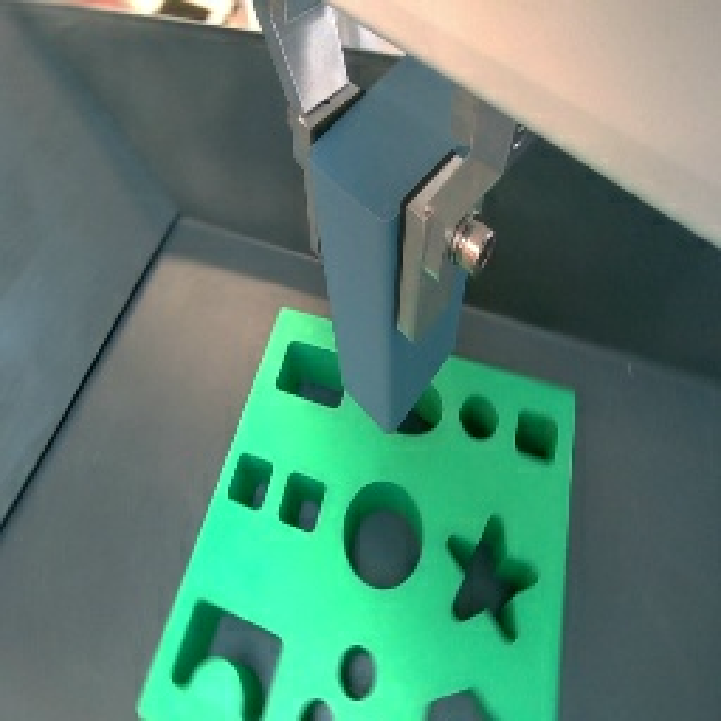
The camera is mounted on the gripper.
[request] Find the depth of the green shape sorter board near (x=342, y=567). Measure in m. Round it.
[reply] 0.28m
